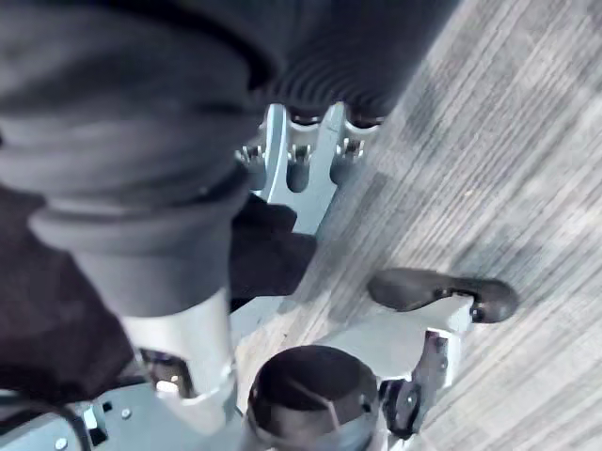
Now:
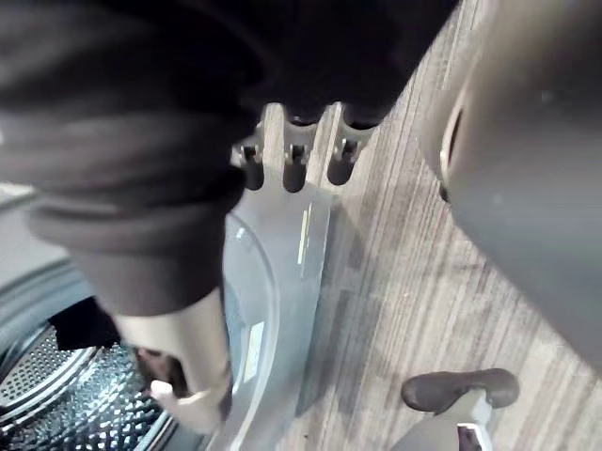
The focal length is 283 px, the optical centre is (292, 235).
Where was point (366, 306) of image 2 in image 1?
[404, 201]
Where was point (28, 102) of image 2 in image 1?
on the gripper
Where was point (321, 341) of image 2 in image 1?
[330, 235]
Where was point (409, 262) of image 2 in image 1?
[493, 147]
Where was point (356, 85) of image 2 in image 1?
on the gripper
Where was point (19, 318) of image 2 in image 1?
out of view
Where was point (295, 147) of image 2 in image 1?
on the gripper
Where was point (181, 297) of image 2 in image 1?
on the gripper
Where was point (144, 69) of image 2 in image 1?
on the gripper
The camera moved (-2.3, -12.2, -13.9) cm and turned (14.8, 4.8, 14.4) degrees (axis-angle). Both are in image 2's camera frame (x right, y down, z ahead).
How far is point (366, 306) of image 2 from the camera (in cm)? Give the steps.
Match in image 1: (404, 201)
Lens distortion: small
With the camera's turn undone = (404, 201) rotated by (-14.8, -4.8, -14.4) degrees = (374, 251)
Disparity in y = 251 - 306 = -55 px
Pixels from centre = 251 - 235 = 16 px
Depth = (focal length * move down - pixels from centre * move ahead) / disparity = (283 * (-12.2) - 16 * (-13.9)) / (-55) = (-3452.6 - (-222.4)) / (-55) = -3230.2 / (-55) = 58.7 cm
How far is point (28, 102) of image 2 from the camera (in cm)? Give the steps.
Match in image 1: it moves with the camera, so can't triangulate
Depth by eye ~ 3.8 cm
